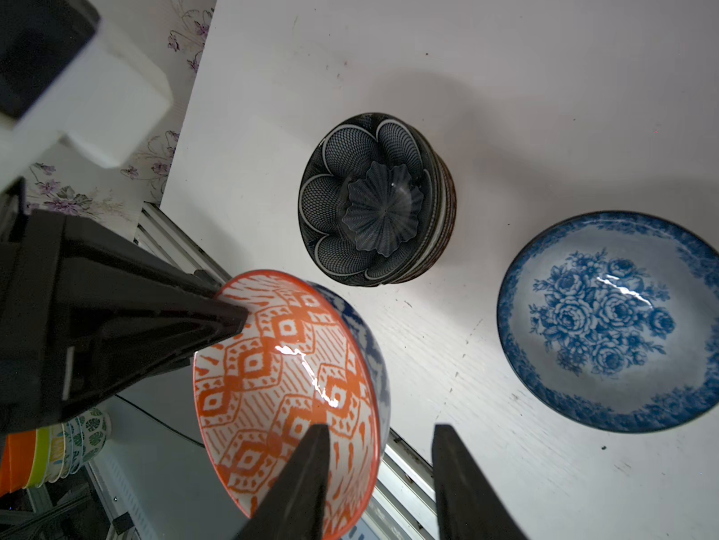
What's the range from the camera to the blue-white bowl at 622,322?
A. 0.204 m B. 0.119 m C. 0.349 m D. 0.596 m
A

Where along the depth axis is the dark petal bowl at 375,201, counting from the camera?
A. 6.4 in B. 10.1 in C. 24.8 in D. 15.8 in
B

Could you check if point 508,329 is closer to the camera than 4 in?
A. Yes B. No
B

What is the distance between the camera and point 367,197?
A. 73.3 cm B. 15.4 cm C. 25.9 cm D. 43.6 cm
C

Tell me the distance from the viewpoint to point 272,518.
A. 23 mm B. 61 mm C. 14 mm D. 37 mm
B

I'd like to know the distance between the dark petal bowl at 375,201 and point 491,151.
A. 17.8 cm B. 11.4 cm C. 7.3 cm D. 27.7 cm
B

